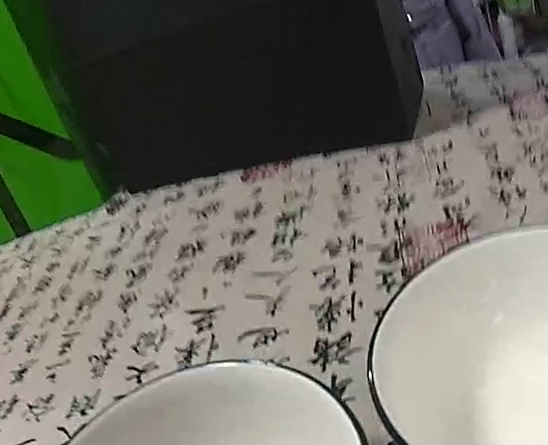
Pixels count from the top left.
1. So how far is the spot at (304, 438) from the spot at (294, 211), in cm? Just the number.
24.4
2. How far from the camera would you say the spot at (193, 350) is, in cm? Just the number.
30.5
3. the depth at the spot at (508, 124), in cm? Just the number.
41.4
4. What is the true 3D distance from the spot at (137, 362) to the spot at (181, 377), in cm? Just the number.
14.3
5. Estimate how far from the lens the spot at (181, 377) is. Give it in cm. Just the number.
18.2
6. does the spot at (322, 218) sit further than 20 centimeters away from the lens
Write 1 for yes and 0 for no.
1
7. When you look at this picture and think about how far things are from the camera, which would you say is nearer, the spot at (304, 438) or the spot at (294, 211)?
spot at (304, 438)
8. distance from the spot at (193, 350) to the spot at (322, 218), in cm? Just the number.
12.4
